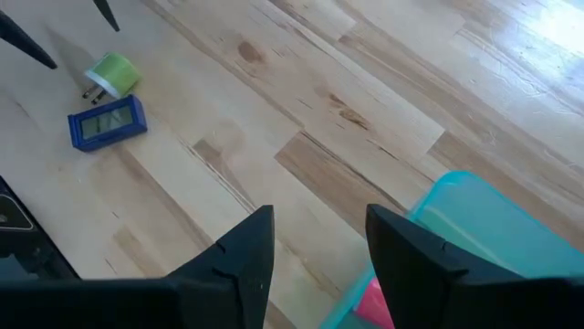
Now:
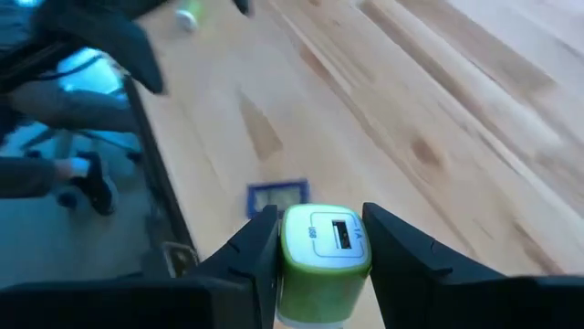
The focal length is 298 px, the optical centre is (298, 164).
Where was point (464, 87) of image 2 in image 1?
out of view
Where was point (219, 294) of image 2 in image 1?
on the gripper
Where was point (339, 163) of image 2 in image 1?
[171, 78]
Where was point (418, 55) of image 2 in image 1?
out of view
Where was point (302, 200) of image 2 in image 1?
[134, 118]
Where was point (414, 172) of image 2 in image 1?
[243, 71]
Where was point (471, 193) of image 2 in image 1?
[293, 77]
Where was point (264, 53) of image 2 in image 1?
out of view
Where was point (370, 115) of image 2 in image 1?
[195, 29]
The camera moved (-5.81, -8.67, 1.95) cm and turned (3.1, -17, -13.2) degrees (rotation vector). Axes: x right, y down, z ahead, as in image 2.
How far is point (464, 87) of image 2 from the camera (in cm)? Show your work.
In image 1: out of view, so can't triangulate
Depth ≈ 31.5 cm
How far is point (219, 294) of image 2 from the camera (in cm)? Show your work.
In image 1: it moves with the camera, so can't triangulate
Depth ≈ 4.1 cm
